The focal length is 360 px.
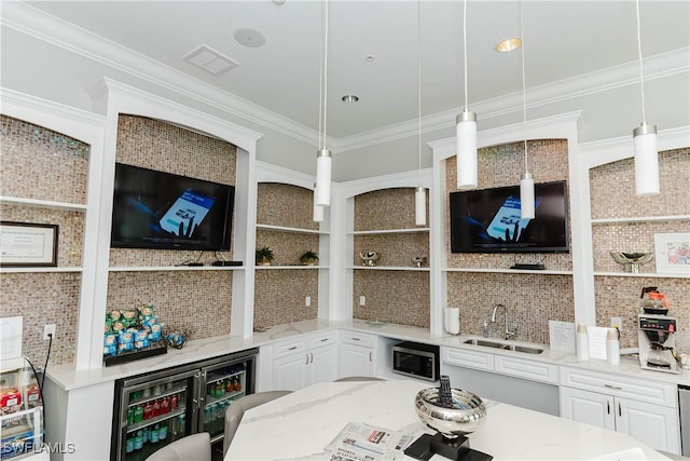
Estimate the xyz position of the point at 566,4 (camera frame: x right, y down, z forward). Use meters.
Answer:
(1.42, -1.45, 2.34)

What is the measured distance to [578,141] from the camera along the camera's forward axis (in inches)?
124

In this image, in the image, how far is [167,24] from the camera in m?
2.54

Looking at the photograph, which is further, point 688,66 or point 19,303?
point 688,66

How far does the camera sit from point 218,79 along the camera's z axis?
10.8 feet

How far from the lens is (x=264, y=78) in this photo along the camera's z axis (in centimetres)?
326

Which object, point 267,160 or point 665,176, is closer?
point 665,176

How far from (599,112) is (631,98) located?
0.74ft

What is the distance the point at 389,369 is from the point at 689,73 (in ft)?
11.7

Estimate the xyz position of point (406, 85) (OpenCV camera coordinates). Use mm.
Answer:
(576, -1342, 3383)

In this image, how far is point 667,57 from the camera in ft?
9.35

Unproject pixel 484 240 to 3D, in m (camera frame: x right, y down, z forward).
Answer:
(1.34, 0.09, 3.49)

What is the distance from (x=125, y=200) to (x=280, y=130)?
2013 millimetres

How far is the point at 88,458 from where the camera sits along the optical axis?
219 centimetres

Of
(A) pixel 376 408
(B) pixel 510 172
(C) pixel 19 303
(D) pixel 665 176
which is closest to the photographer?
(A) pixel 376 408

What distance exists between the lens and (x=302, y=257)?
434 centimetres

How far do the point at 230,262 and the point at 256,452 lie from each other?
2.10 metres

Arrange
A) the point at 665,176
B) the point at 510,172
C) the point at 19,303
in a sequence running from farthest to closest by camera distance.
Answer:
the point at 510,172 → the point at 665,176 → the point at 19,303

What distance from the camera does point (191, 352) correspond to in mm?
2865

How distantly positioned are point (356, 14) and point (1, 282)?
9.31 feet

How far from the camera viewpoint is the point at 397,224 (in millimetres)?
4305

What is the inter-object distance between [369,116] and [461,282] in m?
2.07
